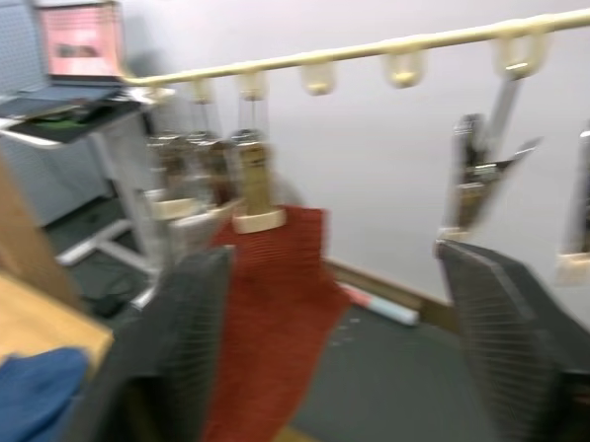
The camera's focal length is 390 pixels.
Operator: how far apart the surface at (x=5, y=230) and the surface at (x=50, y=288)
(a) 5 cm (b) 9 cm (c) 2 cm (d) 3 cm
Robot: b
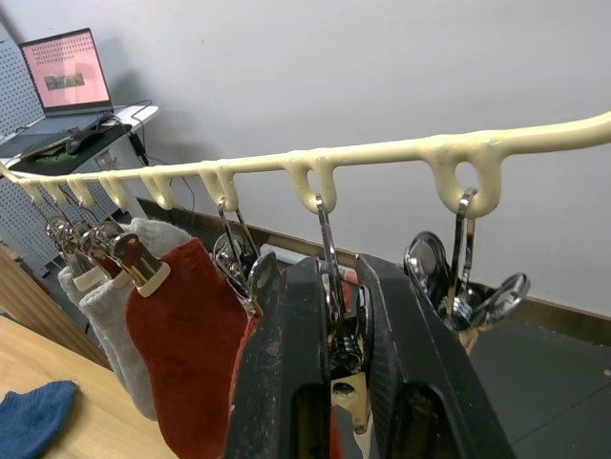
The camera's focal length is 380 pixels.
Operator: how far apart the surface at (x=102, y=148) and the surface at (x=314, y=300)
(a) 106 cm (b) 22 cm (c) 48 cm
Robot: a
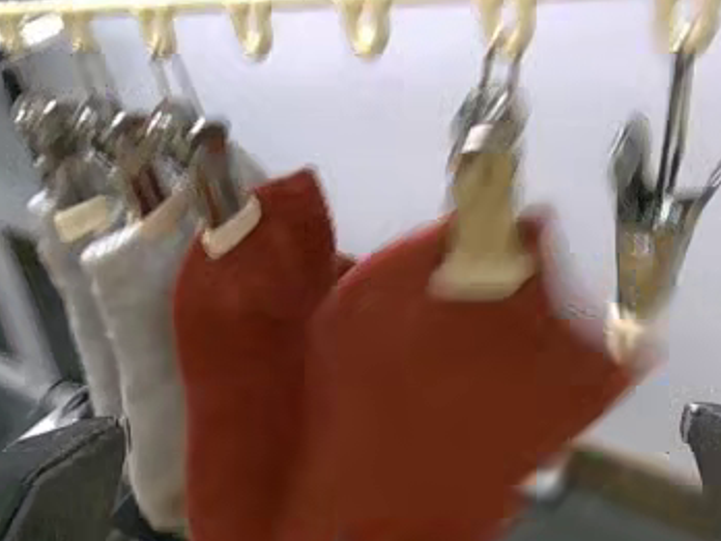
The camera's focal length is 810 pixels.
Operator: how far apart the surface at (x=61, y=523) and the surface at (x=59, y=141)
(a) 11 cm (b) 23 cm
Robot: b
